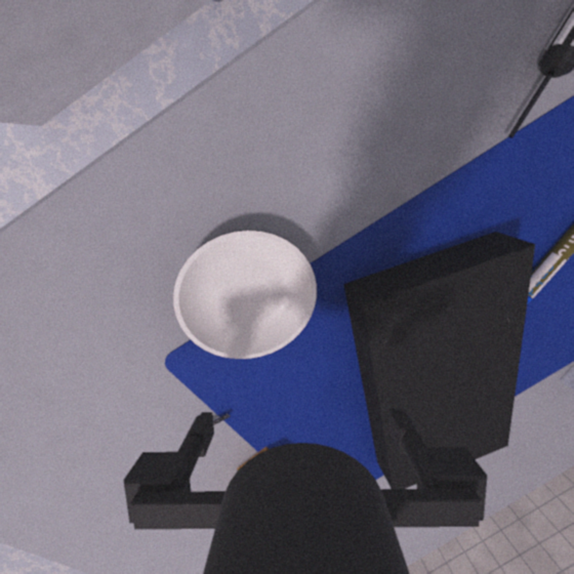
Verify: the point at (x=181, y=541) has smaller depth from the camera than the screwdriver at (x=554, y=62).
A. Yes
B. No
B
Verify: the marker at (x=551, y=262) has smaller depth from the camera than the bowl at (x=245, y=294).
A. No
B. Yes
A
Verify: the box at (x=443, y=346) has smaller depth from the camera than the point at (x=357, y=160).
A. Yes
B. No
B
